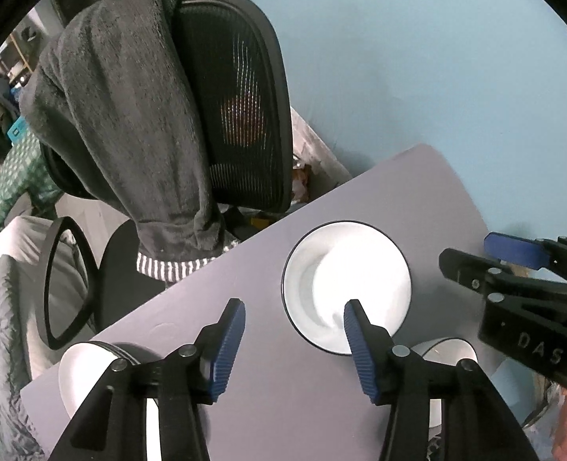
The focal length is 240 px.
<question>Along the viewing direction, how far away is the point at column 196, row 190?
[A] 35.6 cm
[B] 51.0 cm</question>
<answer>A</answer>
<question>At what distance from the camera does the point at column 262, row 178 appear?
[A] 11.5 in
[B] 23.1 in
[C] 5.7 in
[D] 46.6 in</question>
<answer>A</answer>
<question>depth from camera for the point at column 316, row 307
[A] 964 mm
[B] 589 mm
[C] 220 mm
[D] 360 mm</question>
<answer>C</answer>
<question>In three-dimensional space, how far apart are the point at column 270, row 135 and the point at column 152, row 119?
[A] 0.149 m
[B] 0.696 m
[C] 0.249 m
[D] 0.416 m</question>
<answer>A</answer>
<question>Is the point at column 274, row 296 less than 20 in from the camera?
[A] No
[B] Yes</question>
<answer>B</answer>
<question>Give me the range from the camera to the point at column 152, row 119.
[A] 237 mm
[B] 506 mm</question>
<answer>A</answer>
